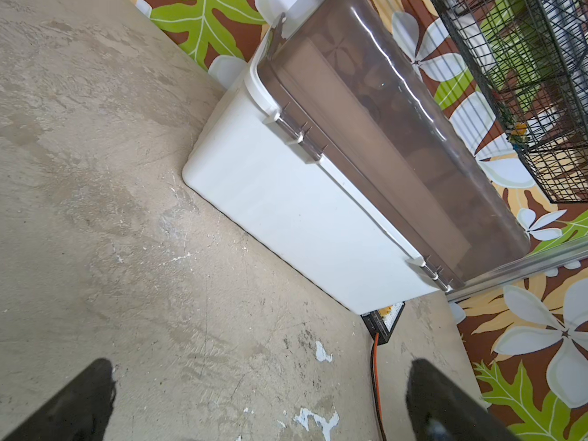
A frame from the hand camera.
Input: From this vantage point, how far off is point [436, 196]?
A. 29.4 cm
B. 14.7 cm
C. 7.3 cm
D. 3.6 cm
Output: A.
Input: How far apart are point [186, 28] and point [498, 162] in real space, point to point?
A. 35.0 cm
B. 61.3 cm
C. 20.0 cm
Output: B.
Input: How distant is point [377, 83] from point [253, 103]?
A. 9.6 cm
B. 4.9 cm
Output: A.
